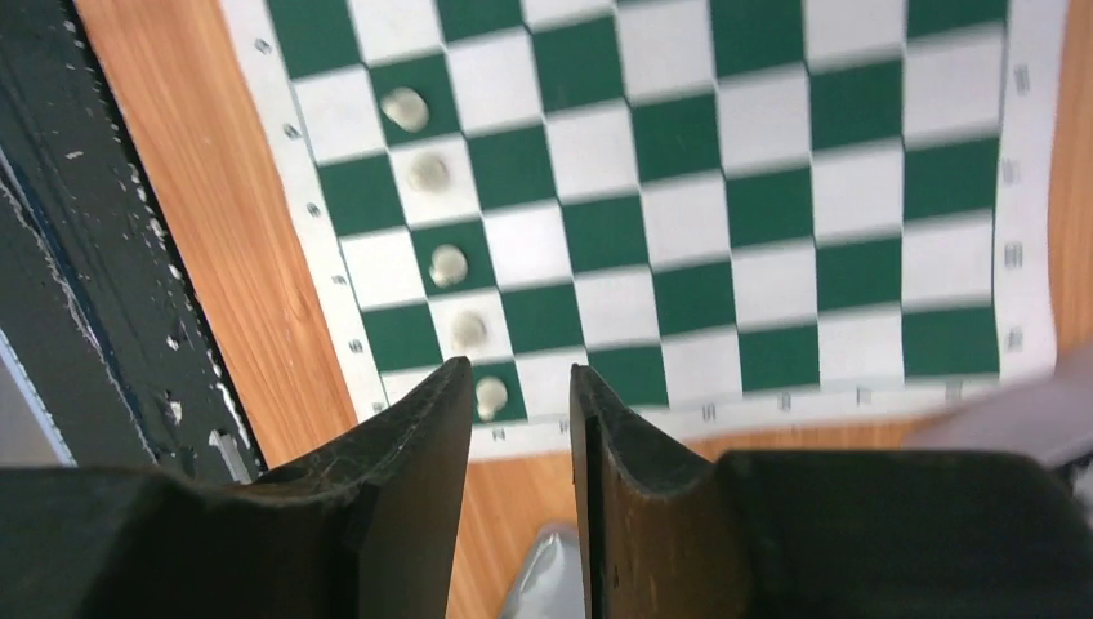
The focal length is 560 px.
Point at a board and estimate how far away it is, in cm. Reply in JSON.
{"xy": [734, 203], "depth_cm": 24.6}
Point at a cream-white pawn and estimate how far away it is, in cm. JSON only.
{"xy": [491, 392], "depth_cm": 28.7}
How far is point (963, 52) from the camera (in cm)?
21.8
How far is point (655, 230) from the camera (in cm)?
25.4
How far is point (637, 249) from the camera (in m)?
0.258
